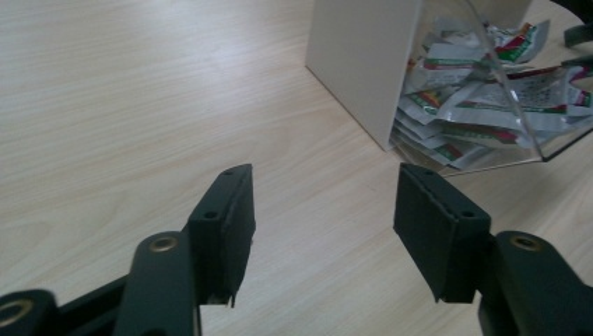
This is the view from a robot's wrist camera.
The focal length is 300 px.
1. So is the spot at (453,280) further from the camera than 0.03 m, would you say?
Yes
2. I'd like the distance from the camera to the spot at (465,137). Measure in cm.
About 21.3 cm from the camera.
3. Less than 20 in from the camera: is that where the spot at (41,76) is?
Yes
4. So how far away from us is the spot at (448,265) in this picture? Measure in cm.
The depth is 7.2 cm.
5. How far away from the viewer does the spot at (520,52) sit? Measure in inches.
Looks like 8.7 in.
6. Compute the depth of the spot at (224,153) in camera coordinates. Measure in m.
The camera is 0.225 m from the spot at (224,153).
